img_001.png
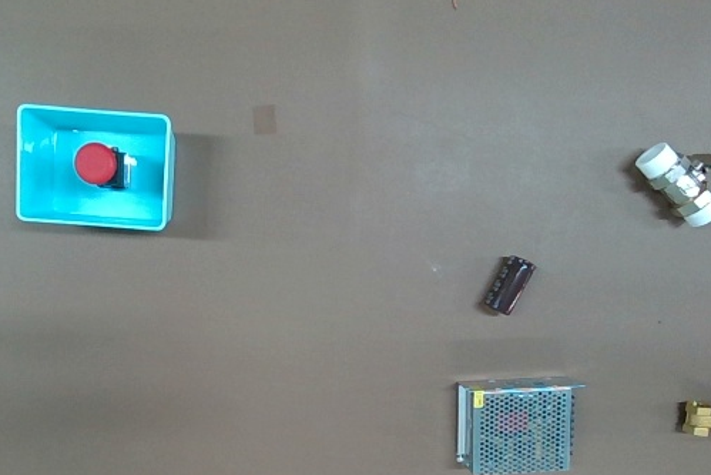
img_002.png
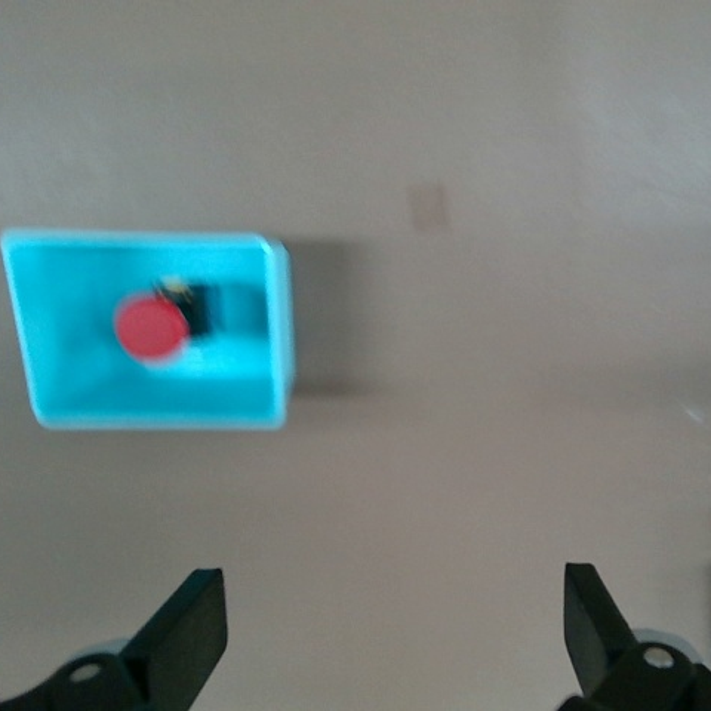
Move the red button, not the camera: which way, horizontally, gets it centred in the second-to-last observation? right
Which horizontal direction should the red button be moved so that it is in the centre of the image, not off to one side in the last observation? right
